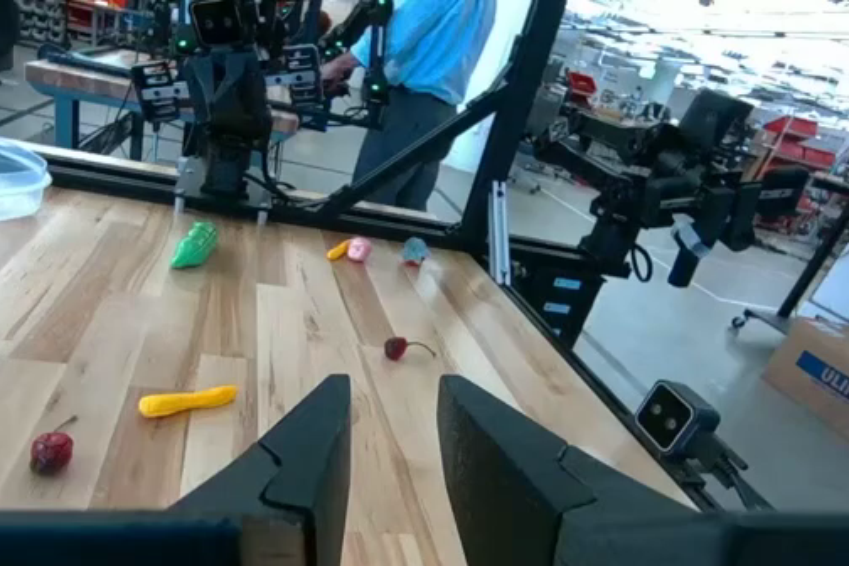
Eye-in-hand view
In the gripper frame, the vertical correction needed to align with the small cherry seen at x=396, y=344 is 14 cm down.
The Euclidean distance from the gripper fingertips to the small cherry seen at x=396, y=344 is 38 cm.
